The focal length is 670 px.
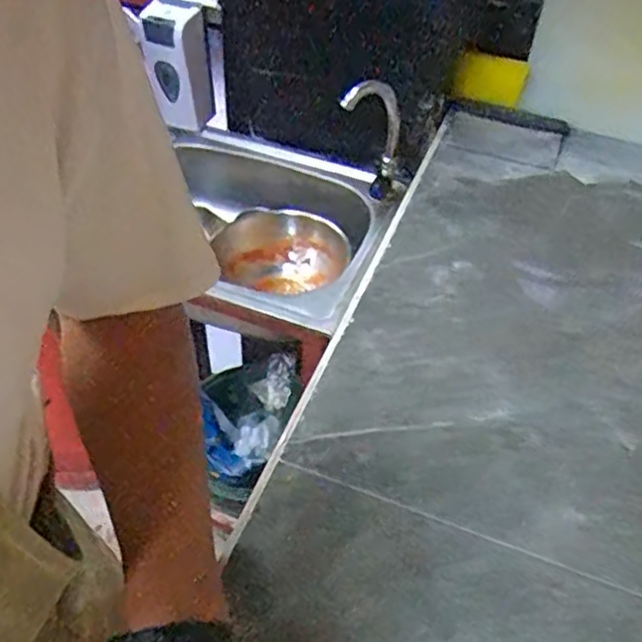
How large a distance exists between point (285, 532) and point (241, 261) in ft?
2.059

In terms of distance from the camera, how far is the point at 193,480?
469 millimetres

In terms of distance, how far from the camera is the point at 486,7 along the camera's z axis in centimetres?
90.7

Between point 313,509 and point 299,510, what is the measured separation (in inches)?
0.46

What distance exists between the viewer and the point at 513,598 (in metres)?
0.514

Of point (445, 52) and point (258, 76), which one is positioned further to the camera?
point (258, 76)

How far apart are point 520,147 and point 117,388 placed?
0.655m

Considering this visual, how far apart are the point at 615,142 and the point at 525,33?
198 mm

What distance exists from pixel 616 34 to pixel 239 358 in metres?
0.920

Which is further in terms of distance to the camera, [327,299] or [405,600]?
[327,299]

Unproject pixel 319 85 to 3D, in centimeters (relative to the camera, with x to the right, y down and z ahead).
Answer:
(-0.2, -35.3, 100.8)

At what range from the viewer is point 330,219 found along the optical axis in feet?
3.424

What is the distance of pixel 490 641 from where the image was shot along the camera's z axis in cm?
49.5

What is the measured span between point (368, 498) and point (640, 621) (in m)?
0.226

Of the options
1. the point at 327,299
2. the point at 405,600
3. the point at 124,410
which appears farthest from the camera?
the point at 327,299

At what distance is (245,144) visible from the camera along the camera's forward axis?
1.085m

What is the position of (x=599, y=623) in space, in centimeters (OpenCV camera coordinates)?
(21.0, 22.8, 50.6)

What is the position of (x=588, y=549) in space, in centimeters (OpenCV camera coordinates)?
(22.0, 18.7, 55.0)

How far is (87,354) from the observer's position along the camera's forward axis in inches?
17.96

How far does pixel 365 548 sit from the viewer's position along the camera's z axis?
54.1 centimetres

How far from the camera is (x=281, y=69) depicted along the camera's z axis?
40.82 inches

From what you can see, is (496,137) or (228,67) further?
(228,67)

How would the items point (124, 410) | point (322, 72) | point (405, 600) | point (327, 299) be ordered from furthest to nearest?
point (322, 72) → point (327, 299) → point (405, 600) → point (124, 410)
